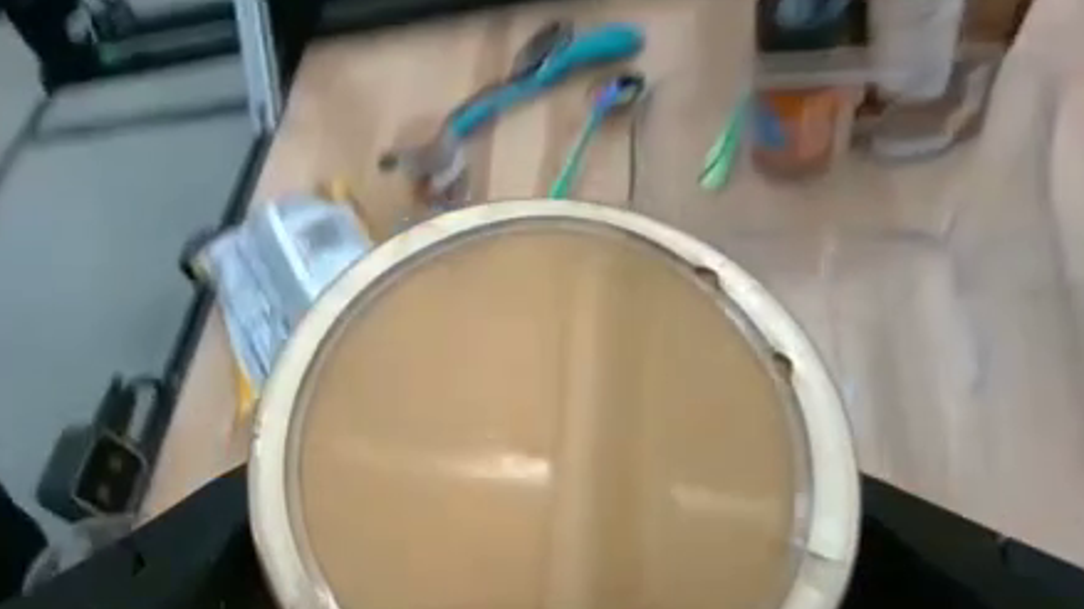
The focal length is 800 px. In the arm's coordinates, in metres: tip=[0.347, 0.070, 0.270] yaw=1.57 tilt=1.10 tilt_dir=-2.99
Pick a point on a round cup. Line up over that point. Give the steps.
Round cup: at (550, 479)
Spot straight below the gripper: (529, 469)
Offset right in the image ≈ 0.006 m
Offset up in the image ≈ -0.016 m
Image right, in the arm's axes = (cos(yaw), sin(yaw)) = (cos(1.57), sin(1.57)) = (0.001, 1.000)
Image up, in the arm's axes = (-sin(yaw), cos(yaw)) = (-1.000, 0.001)
Move = offset right * image right + offset up * image up = 0.006 * (0.001, 1.000) + (-0.016) * (-1.000, 0.001) = (0.016, 0.006) m
New position = tip + move = (0.347, 0.070) + (0.016, 0.006) = (0.363, 0.076) m
Length of the move = sqrt(0.016^2 + 0.006^2) = 0.017 m
Lined up before the move (within 0.02 m)? 0.017 < 0.02, so yes
